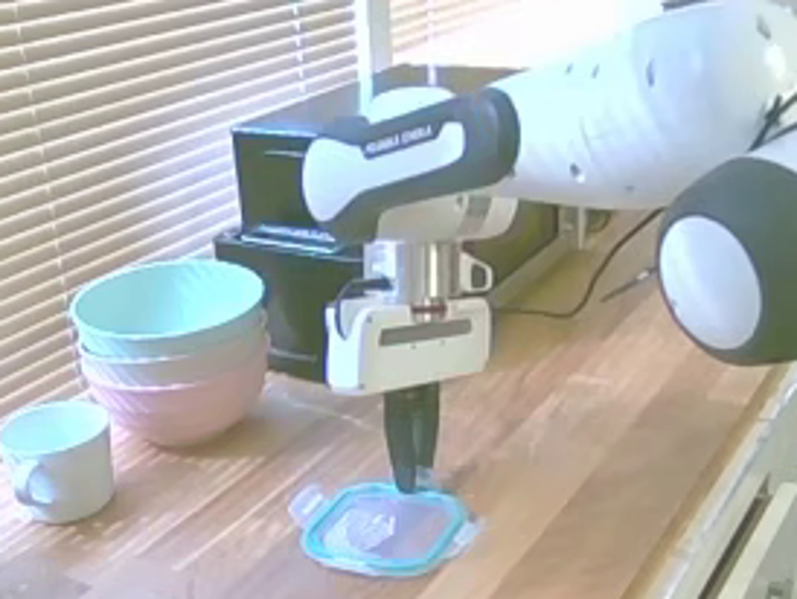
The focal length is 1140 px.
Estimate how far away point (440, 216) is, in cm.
87.5
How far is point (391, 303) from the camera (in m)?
0.97
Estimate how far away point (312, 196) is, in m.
0.87
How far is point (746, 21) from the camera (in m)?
0.59
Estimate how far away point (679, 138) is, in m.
0.62
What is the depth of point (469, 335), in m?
1.06
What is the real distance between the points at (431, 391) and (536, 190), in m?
0.34
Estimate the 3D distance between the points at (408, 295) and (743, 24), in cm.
43.1
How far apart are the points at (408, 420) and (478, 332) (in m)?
0.12
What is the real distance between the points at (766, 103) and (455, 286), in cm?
42.9
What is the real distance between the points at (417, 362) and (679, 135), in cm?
41.8
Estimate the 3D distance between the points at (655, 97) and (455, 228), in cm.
28.6
